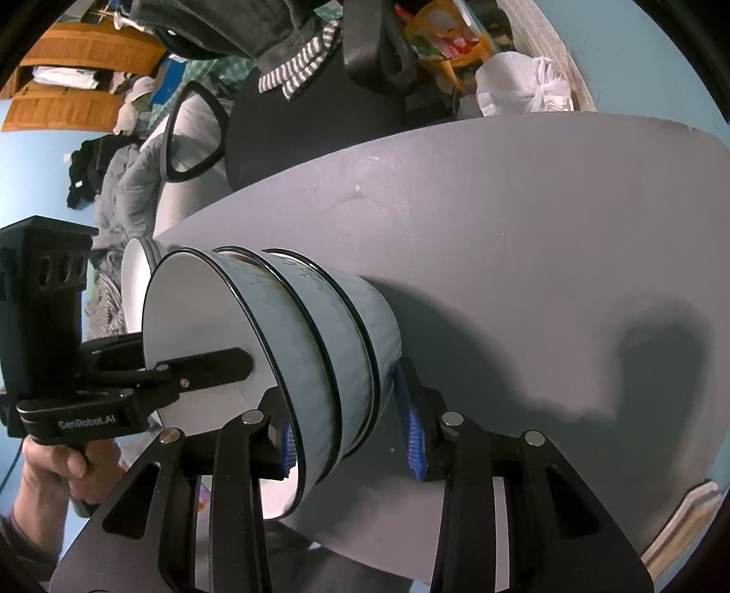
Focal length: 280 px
Query: How far does point 372,184 lie from the point of view of this shot?
1. 50.9 cm 2. 23.1 cm 3. 34.3 cm 4. 15.5 cm
Result: 4. 15.5 cm
Query: depth of point 258,260
1. 13.2 cm 2. 9.0 cm
Result: 2. 9.0 cm
Query: I need to know: is point 374,226 nearer the camera than point 152,372 is?
1. No 2. Yes
Result: 1. No
Query: Check the photo: how much farther is point 246,382 than point 482,242?
1. 2.2 cm 2. 1.1 cm
Result: 1. 2.2 cm
